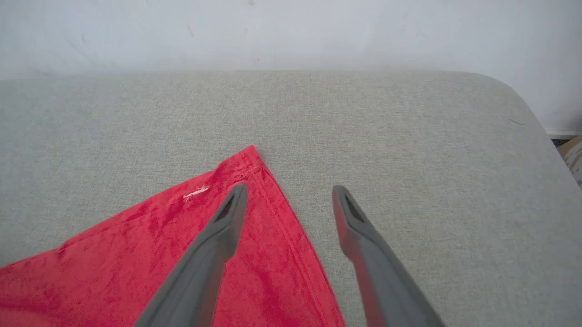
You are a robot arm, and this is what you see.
| the white wall at (291, 32) camera range (centimetres) | 41.6 |
| pixel (511, 20) distance to camera (centimetres) | 37.1 |
| nearest pick (pixel (314, 310), pixel (307, 218)) | pixel (314, 310) |
| dist pixel (176, 103) to the white wall at (291, 32) (centimetres) | 25.2 |
| nearest to cam (pixel (326, 52)|pixel (176, 103)) | pixel (176, 103) |
| pixel (63, 181) or pixel (397, 66) farther away | pixel (397, 66) |
